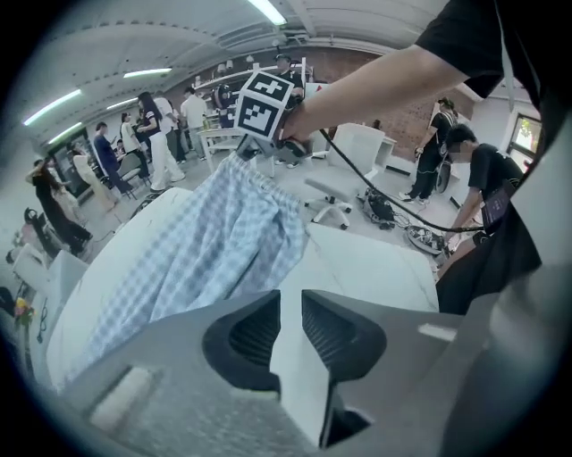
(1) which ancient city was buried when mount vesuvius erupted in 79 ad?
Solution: pompeii
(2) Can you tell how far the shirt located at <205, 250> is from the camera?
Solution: 7.4 in
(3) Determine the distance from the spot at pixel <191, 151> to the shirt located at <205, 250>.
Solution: 199.5 in
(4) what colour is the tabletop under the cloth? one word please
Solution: white
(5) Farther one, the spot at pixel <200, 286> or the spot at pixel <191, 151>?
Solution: the spot at pixel <191, 151>
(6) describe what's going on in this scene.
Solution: a checked piece of clothing is laid across a table, and someone's arm reaches over it holding a device with a black and white patterned cube on it. a gripper's dark jaws are in the foreground. behind the table is a busy room with lots of people standing around, a swivel chair and long ceiling lights.
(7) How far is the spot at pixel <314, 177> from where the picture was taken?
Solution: 42.6 in
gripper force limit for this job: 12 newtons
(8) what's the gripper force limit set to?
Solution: 12 newtons
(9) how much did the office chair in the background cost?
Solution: can't tell from the photo
